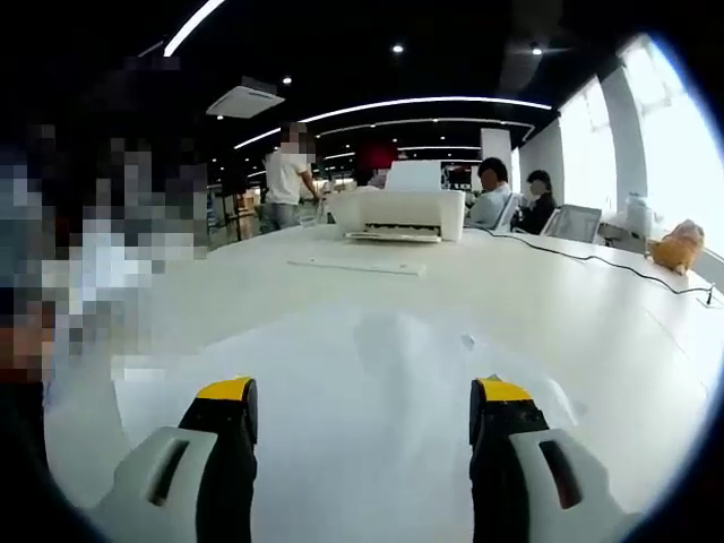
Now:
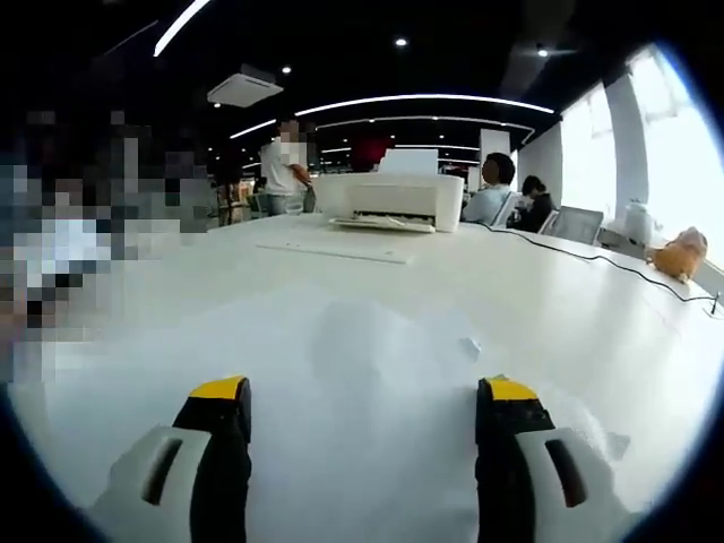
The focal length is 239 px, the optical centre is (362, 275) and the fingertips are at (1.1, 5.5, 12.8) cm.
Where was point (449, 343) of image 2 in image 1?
[457, 346]
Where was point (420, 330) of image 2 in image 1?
[431, 335]
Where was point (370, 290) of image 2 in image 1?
[391, 300]
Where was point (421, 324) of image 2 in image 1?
[433, 329]
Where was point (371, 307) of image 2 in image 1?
[388, 316]
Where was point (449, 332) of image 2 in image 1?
[457, 335]
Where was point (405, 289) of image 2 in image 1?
[419, 298]
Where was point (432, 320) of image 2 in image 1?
[442, 324]
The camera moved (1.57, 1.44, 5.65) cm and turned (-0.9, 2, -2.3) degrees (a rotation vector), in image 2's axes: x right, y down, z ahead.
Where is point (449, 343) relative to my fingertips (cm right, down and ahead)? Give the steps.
Match in image 1: (457, 346)
Lens distortion: small
With the camera's turn undone = (457, 346) rotated by (0.9, -2, 2.3) degrees = (444, 345)
Shift in x = 444 − 449 = -5 px, too small to triangulate
Depth by eye ≈ 15.8 cm
Right of the camera ≈ 6.2 cm
Down from the camera ≈ 4.8 cm
From the fingertips = (right, down, depth) − fingertips = (6.2, 4.8, 15.8) − (1.1, 5.5, 12.8) = (5.1, -0.7, 3.0) cm
Would closing now pinch that exact spot? no
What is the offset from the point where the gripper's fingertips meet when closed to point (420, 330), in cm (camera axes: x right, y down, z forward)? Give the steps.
Match in image 1: (431, 335)
Lens distortion: small
With the camera's turn undone = (431, 335) rotated by (0.9, -2, 2.3) degrees = (419, 333)
Shift in y = 333 − 330 = 3 px, too small to triangulate
Depth by eye ≈ 17.5 cm
Right of the camera ≈ 4.4 cm
Down from the camera ≈ 4.2 cm
From the fingertips = (right, down, depth) − fingertips = (4.4, 4.2, 17.5) − (1.1, 5.5, 12.8) = (3.3, -1.3, 4.7) cm
Would closing now pinch that exact spot? no
